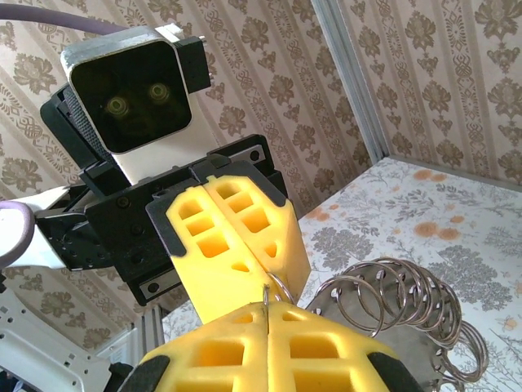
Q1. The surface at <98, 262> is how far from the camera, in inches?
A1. 10.1

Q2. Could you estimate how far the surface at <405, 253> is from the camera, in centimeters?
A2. 57.0

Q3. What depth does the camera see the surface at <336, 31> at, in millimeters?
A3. 752

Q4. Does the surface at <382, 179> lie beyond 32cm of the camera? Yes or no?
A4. yes

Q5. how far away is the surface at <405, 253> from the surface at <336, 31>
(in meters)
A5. 0.531

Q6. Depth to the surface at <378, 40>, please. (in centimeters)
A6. 68.4

